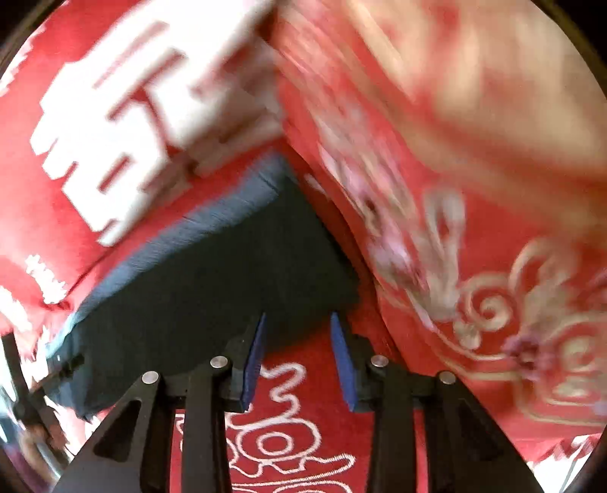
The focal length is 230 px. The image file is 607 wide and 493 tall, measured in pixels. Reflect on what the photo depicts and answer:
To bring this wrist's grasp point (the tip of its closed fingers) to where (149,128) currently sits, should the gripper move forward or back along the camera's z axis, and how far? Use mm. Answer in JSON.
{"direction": "forward", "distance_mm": 49}

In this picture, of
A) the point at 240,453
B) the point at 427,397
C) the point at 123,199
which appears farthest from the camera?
the point at 123,199

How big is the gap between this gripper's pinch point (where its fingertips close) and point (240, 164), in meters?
0.211

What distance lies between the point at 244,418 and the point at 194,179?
27.1cm

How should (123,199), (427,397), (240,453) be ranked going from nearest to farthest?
(427,397) < (240,453) < (123,199)

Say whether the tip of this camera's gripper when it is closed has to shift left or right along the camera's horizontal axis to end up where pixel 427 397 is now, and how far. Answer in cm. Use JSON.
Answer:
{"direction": "right", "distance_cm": 4.3}

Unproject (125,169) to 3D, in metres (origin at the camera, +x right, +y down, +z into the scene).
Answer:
(-0.197, -0.102, 0.198)

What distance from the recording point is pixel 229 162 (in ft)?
0.869

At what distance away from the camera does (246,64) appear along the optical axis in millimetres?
176

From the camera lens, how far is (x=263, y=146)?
258 mm

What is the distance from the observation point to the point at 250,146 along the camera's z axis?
0.263 metres

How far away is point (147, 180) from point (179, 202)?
5.5 cm

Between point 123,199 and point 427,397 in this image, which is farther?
point 123,199

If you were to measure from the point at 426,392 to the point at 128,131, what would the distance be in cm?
30.9

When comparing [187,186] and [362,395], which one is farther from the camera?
[187,186]

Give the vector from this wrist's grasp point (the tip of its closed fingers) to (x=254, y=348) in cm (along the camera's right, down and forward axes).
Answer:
(-1.8, -0.1, -4.3)

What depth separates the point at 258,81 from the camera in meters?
0.203

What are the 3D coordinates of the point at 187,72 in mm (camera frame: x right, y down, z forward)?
(-106, -178, 150)

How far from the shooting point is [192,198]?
0.260 metres

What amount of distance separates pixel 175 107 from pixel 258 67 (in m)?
0.098

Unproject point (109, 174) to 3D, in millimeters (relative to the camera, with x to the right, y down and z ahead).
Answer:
(-221, -99, 193)

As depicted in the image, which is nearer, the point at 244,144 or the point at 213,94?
the point at 213,94

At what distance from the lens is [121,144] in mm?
177

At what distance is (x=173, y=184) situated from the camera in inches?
10.04

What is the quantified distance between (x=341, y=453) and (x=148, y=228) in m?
0.326

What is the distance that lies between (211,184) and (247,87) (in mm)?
125

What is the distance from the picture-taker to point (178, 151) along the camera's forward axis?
215mm
